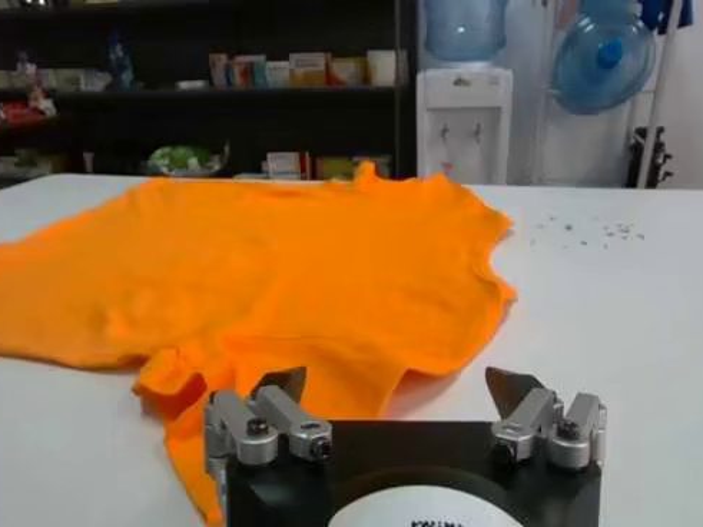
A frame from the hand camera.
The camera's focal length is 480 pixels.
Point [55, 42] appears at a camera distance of 7 feet.
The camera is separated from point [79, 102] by 7 feet.
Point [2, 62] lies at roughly 7 feet from the camera.
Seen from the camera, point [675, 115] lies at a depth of 5 feet.
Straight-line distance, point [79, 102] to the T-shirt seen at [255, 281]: 7 feet.
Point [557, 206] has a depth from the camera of 2 feet.
